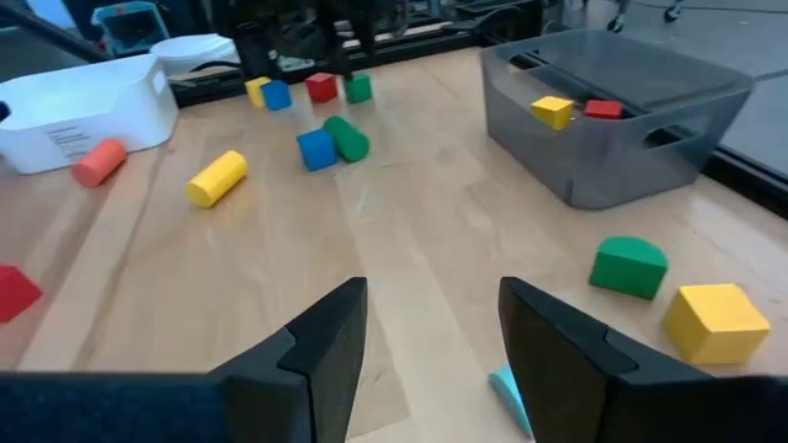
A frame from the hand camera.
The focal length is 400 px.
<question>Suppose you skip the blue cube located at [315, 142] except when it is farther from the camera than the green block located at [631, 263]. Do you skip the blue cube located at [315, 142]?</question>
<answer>no</answer>
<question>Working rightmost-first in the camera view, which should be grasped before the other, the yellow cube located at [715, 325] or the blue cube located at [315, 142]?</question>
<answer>the yellow cube</answer>
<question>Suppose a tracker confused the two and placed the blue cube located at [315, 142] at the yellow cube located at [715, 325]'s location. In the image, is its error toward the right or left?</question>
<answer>right</answer>
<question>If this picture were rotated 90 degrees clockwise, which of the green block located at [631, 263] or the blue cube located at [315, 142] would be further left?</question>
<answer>the green block</answer>
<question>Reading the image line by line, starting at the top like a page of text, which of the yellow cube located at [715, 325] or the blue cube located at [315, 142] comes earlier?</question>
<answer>the blue cube</answer>
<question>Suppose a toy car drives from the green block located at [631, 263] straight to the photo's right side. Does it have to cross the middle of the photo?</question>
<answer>no</answer>
